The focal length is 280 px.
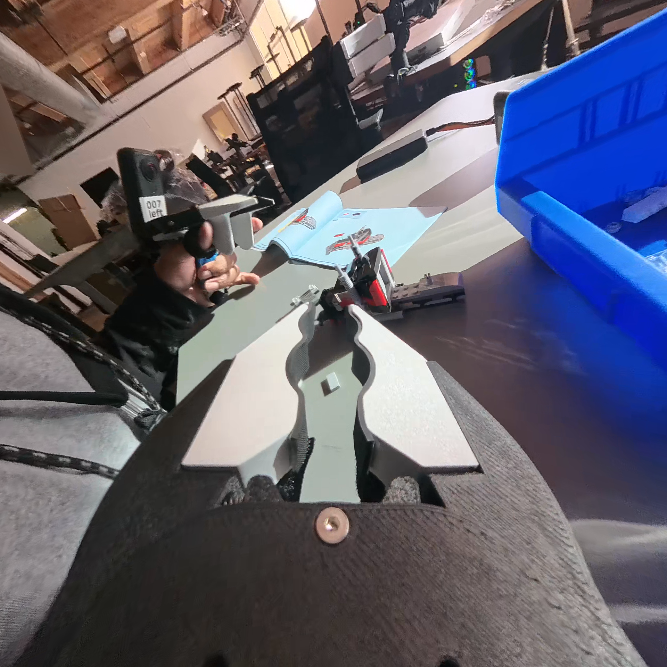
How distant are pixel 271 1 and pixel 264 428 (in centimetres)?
778.5

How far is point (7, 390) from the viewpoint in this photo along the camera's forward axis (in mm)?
208

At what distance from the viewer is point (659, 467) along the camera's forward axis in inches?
4.51

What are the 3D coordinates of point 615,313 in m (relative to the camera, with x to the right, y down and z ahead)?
(0.130, -0.009, 0.128)

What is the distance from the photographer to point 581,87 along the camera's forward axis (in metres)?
0.178

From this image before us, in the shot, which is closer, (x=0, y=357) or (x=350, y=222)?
(x=0, y=357)

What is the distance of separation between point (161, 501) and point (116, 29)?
6.737 metres

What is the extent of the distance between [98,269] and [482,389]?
2.042 metres

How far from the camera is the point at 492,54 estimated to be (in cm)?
104.2

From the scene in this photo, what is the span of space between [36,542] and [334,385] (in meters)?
0.202

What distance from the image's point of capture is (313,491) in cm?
17.5

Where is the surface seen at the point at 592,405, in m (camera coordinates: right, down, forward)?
(0.128, 0.036, 0.139)

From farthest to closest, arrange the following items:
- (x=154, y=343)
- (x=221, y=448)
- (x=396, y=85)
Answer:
(x=396, y=85) → (x=154, y=343) → (x=221, y=448)

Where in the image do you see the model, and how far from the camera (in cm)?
[364, 285], 21.7 cm

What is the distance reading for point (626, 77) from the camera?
0.173 metres

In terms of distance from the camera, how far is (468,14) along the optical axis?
117.3 centimetres

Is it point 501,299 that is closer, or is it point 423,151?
point 501,299

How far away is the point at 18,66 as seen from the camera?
302.8 centimetres
